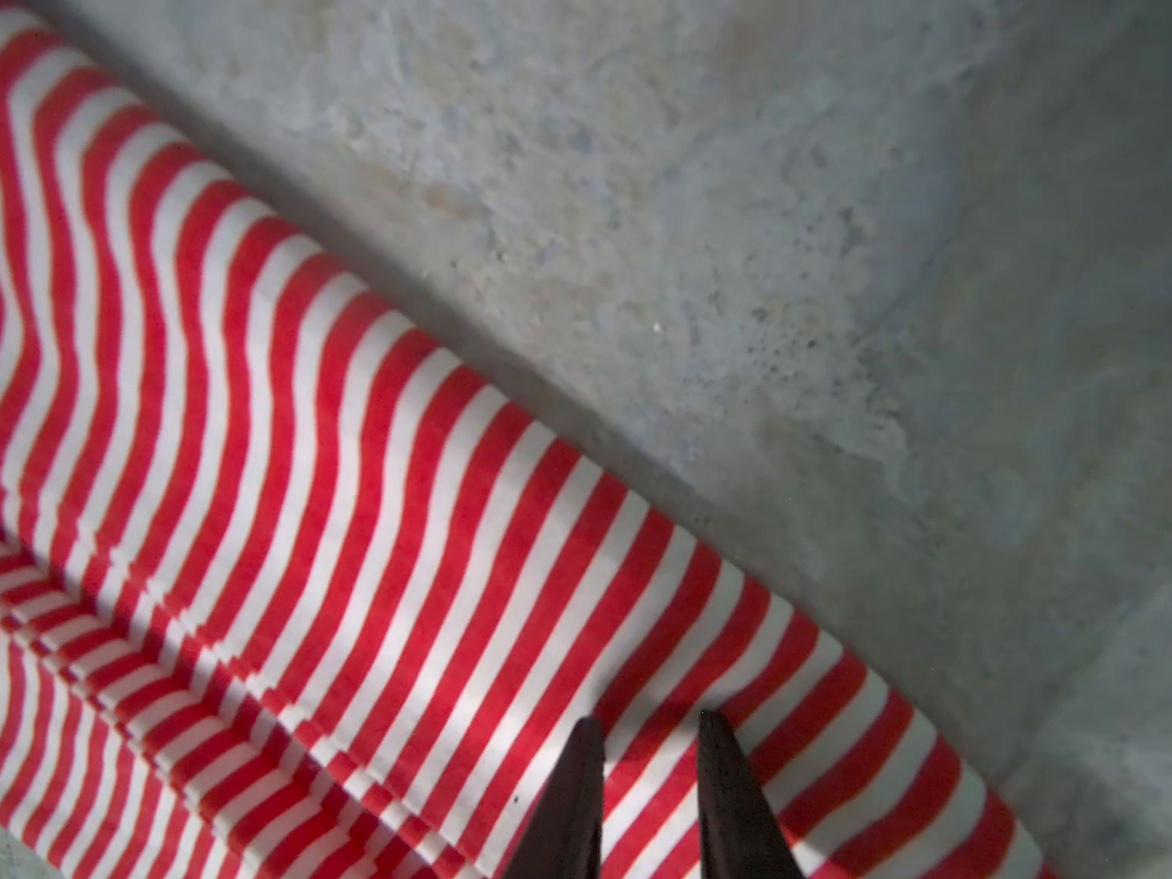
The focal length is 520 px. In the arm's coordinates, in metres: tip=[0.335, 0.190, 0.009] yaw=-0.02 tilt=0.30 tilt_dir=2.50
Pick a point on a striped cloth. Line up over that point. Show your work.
Striped cloth: at (277, 593)
Going straight down, the gripper lands at: (639, 745)
Error right in the picture ≈ -0.072 m
Error up in the picture ≈ 0.021 m
Picture right, in the arm's axes = (cos(yaw), sin(yaw)) = (cos(-0.02), sin(-0.02)) = (1.000, -0.020)
Picture up, in the arm's axes = (-sin(yaw), cos(yaw)) = (0.020, 1.000)
Move = error right * picture right + error up * picture up = -0.072 * (1.000, -0.020) + 0.021 * (0.020, 1.000) = (-0.072, 0.022) m
Goal = tip + move = (0.335, 0.190) + (-0.072, 0.022) = (0.263, 0.212) m
Length of the move = sqrt((-0.072)^2 + 0.022^2) = 0.075 m
Lined up already (within 0.02 m)? 0.075 >= 0.02, so no
